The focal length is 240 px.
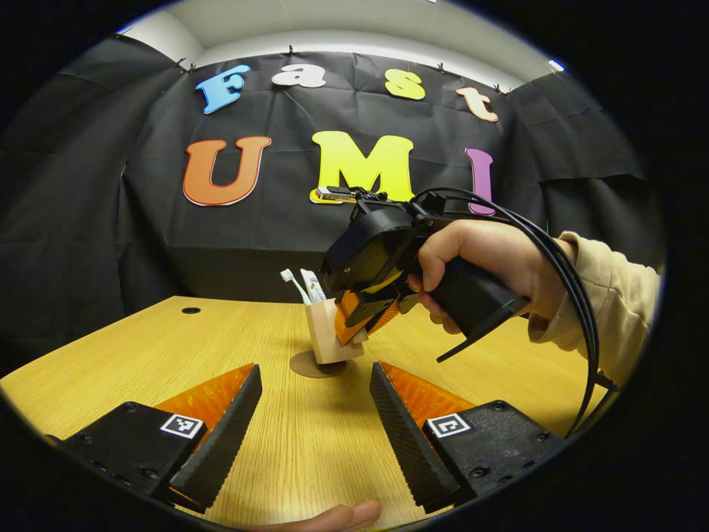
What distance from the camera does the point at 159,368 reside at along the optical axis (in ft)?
0.737

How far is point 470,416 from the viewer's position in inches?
2.84

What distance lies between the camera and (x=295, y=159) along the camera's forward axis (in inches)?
26.34

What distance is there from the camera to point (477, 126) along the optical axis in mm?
755

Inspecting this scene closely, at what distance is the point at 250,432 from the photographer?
164mm

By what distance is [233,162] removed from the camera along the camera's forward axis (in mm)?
614

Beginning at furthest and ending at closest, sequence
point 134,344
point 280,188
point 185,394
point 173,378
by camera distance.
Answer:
1. point 280,188
2. point 134,344
3. point 173,378
4. point 185,394

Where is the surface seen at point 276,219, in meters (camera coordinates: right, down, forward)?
(-0.224, -0.155, 0.652)

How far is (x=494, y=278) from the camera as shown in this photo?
0.509ft

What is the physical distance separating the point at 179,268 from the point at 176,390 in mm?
535

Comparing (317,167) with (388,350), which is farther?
(317,167)

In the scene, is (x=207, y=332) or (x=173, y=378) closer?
(x=173, y=378)

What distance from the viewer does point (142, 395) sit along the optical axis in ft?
0.503

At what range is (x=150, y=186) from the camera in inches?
19.77

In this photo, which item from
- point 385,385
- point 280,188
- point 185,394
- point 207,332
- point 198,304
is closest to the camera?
point 185,394

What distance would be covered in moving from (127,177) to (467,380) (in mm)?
1075

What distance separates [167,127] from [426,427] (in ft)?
3.402

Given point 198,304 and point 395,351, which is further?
point 198,304

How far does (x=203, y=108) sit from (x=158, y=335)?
90.2cm

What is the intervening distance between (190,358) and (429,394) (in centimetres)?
35.5

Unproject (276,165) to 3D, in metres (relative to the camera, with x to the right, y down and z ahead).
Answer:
(-0.233, -0.361, 0.653)

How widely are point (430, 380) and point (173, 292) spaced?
2.543 ft

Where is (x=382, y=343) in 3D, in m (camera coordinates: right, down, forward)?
(0.059, 0.175, 0.448)
